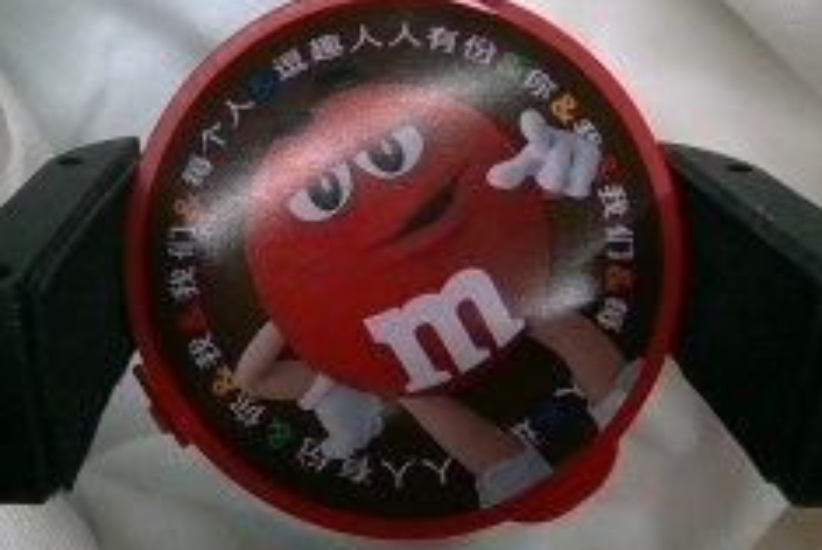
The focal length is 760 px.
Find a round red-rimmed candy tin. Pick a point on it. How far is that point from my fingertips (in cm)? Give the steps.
Where the fingertips would meet: pixel (410, 206), depth ≈ 11.2 cm
Round red-rimmed candy tin: pixel (407, 236), depth ≈ 7.4 cm
Ahead = object depth − fingertip depth = 7.4 − 11.2 = -3.8 cm
Right of the fingertips ≈ -0.4 cm
Down from the fingertips ≈ 0.2 cm
Straight-line distance = √(ahead² + right² + down²) = √((-3.8)² + (-0.4)² + 0.2²) = 3.8 cm
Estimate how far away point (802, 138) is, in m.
0.153
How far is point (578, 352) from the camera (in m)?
0.073
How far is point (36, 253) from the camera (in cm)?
7.0
